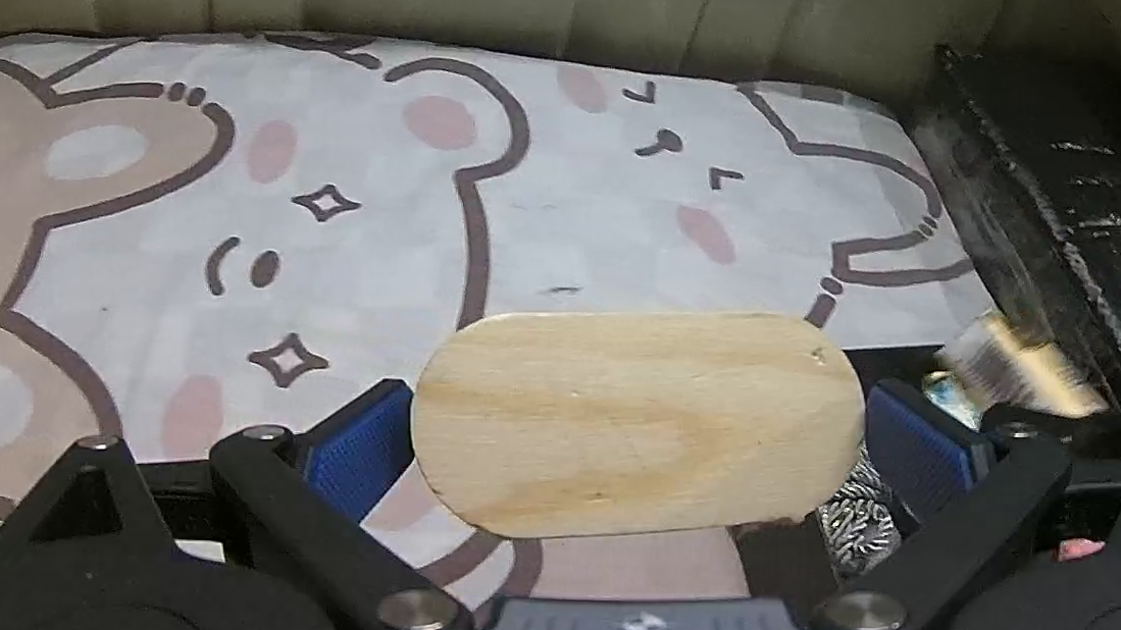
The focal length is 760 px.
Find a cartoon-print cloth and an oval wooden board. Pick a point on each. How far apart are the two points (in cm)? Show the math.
Cartoon-print cloth: at (170, 244), depth ~ 34.4 cm
Oval wooden board: at (544, 423), depth ~ 12.6 cm
Gap in the image plane ~ 23.0 cm
Depth gap = 34.4 - 12.6 = 21.8 cm
Distance = sqrt(gap in the image plane**2 + depth gap**2) = sqrt(23.0**2 + 21.8**2) = 31.7 cm
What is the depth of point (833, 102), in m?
0.595
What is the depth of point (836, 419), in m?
0.132
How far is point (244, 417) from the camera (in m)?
0.296
